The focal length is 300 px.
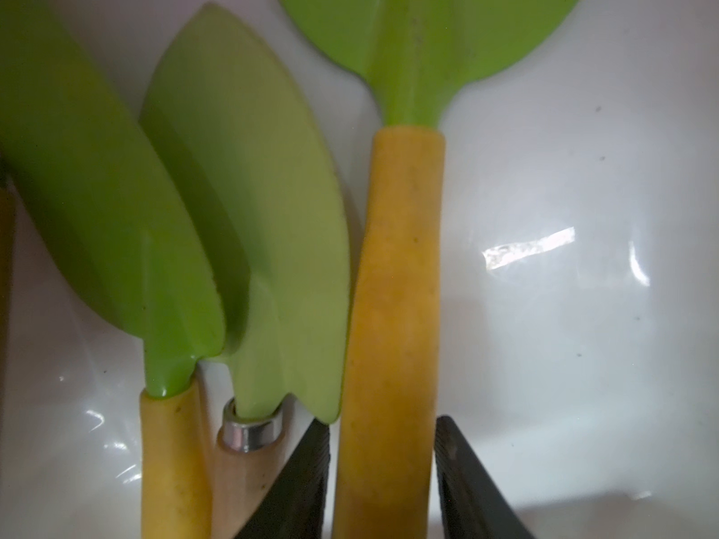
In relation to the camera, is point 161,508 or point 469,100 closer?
point 469,100

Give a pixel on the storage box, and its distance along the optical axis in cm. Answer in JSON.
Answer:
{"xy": [624, 186], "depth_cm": 6.9}

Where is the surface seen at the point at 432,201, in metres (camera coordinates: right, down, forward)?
(0.015, -0.013, 0.061)

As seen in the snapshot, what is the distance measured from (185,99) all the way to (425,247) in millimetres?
67

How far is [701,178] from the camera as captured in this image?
6.1 cm

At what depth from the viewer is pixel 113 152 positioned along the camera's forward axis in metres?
0.077

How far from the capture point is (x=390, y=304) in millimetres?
62

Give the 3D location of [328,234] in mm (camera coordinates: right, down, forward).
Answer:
(-7, -8, 71)

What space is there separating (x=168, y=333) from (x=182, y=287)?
0.062 feet

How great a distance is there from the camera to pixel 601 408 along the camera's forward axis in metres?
0.089

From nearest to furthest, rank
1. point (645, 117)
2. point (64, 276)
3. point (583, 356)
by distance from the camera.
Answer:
point (645, 117) → point (583, 356) → point (64, 276)

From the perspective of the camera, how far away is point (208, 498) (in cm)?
11.4

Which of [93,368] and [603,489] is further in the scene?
[93,368]

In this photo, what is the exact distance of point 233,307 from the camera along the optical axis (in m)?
0.091

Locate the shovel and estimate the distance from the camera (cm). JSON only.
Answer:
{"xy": [392, 279], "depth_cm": 6.2}

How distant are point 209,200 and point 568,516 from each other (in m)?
0.156

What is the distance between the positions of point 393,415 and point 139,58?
0.342 ft

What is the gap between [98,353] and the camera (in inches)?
4.74

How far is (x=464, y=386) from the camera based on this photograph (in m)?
0.096
